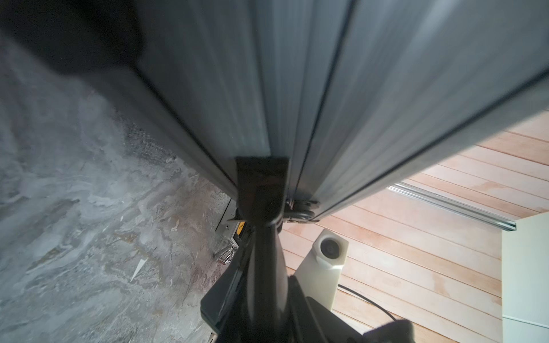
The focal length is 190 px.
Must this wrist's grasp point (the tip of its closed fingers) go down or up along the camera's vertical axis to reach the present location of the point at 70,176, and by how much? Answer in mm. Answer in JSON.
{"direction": "up", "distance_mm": 50}

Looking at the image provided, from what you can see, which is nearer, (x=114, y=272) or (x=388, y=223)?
(x=114, y=272)

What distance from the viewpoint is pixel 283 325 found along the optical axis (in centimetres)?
6.2

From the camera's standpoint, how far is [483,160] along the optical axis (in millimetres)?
626

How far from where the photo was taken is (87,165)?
0.11 m

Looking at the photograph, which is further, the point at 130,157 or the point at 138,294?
the point at 138,294

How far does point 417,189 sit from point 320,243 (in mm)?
839

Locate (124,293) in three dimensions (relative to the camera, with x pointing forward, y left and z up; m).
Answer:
(0.170, 0.129, -0.098)

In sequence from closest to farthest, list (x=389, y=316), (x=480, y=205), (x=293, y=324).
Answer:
1. (x=293, y=324)
2. (x=389, y=316)
3. (x=480, y=205)

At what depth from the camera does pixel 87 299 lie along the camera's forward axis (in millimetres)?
135

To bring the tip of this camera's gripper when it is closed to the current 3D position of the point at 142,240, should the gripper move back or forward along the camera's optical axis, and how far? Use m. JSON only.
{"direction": "forward", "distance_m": 0.075}

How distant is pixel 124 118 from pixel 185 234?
0.527ft

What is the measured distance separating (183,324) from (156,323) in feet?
0.37

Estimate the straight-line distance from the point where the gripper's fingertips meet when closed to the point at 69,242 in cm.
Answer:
11.9

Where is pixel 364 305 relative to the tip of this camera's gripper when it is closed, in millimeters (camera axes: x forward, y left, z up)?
(596, -341, -388)

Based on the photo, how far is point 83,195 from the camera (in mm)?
112

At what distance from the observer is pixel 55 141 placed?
9.1 cm

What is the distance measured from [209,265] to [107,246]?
257mm

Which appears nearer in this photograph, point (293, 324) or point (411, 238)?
point (293, 324)

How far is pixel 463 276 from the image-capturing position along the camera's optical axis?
28.68 inches

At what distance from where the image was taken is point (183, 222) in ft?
0.75

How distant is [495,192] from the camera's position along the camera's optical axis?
0.69 metres

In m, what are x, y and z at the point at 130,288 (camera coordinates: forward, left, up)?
(0.175, 0.127, -0.096)

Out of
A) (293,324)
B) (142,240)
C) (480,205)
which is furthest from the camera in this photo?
(480,205)

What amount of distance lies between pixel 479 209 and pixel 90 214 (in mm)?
1174

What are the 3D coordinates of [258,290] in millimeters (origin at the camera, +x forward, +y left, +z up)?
(55, 3, -31)

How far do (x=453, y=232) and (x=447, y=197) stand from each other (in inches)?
5.32
